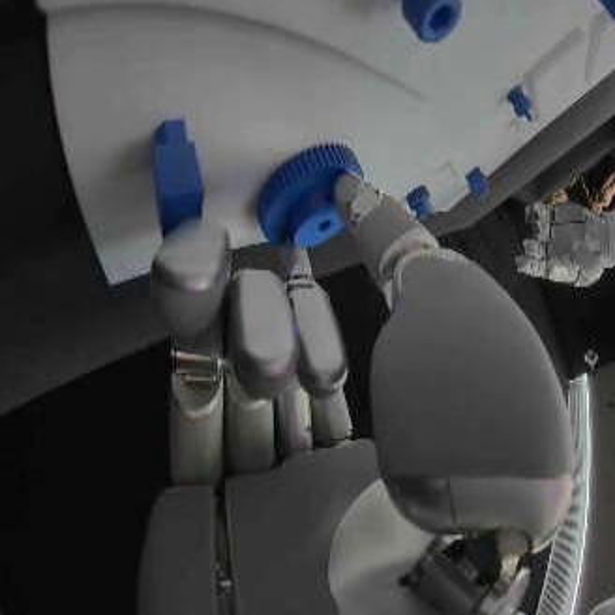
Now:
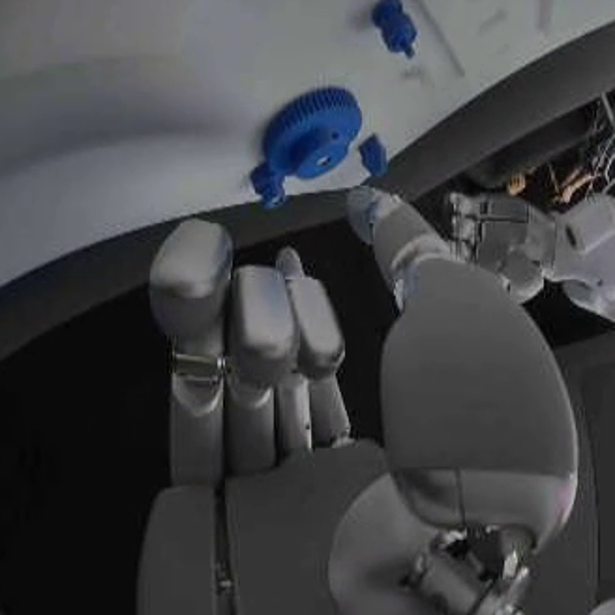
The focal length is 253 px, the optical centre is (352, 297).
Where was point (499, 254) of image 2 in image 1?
[567, 250]
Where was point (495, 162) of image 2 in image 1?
[540, 182]
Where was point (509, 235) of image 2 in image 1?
[572, 234]
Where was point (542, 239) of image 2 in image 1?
[598, 233]
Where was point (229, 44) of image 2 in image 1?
[445, 111]
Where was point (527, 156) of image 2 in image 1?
[569, 171]
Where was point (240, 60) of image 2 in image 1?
[443, 121]
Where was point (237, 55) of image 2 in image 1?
[444, 118]
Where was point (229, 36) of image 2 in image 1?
[447, 107]
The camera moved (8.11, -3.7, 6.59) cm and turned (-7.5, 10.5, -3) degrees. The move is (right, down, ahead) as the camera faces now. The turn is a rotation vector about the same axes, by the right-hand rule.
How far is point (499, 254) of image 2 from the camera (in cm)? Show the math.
In image 1: (567, 250)
Lens distortion: too large to triangulate
Depth ≈ 24.7 cm
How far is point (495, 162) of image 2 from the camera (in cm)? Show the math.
In image 1: (540, 182)
Lens distortion: too large to triangulate
Depth ≈ 109.3 cm
